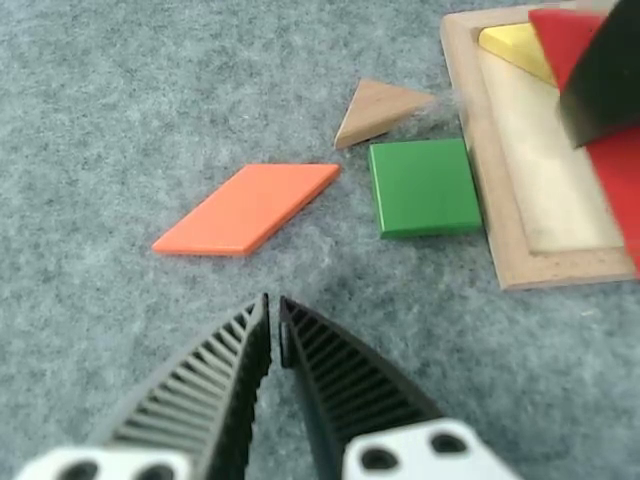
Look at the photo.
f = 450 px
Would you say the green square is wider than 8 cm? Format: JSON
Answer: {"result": false}
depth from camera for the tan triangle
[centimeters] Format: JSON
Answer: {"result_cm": 17.3}
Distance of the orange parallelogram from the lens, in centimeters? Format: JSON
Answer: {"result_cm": 15.8}
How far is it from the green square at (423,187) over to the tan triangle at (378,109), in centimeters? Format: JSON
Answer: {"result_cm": 3.9}
